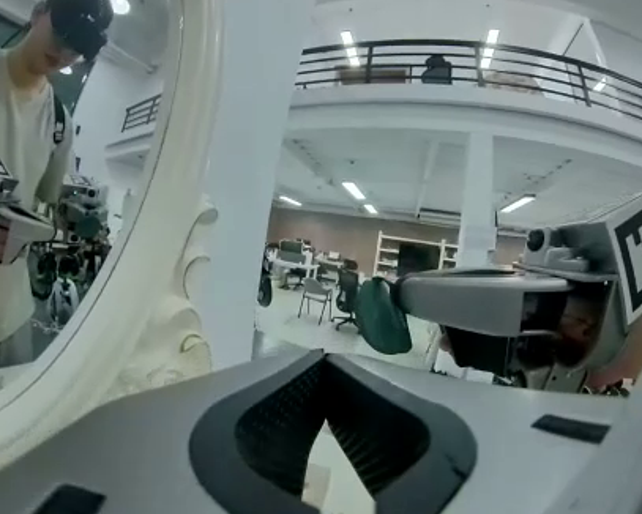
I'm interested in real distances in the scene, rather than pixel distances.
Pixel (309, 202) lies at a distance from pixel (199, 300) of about 524 cm.
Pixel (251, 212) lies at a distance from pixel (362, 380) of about 39 cm.
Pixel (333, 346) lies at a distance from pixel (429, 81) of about 356 cm.
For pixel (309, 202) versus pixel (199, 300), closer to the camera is pixel (199, 300).
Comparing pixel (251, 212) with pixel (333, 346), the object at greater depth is pixel (333, 346).
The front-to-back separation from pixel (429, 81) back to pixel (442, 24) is 49 cm.
